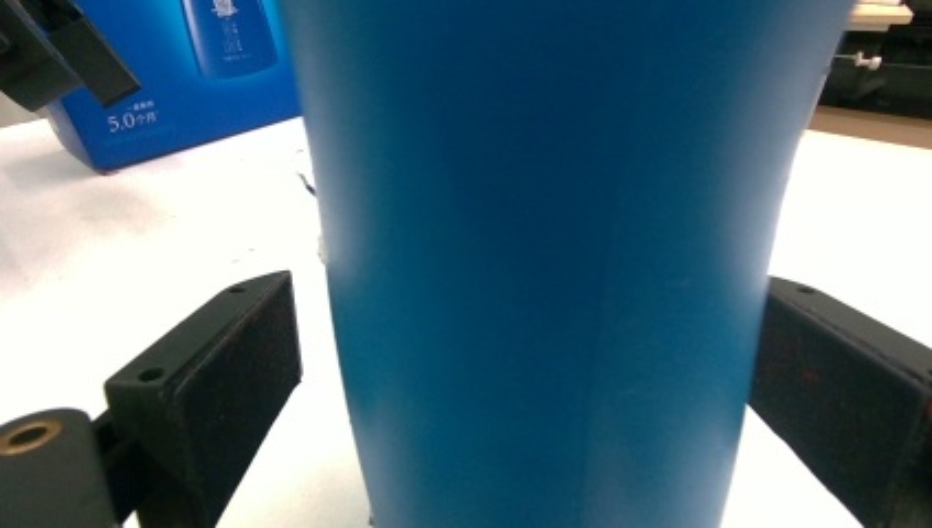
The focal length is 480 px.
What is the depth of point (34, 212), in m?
0.30
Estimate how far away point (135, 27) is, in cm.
32.9
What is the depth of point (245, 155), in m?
0.36
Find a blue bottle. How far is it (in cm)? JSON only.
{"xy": [227, 23], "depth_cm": 37.0}
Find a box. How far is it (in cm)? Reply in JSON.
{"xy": [203, 49], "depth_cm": 36.5}
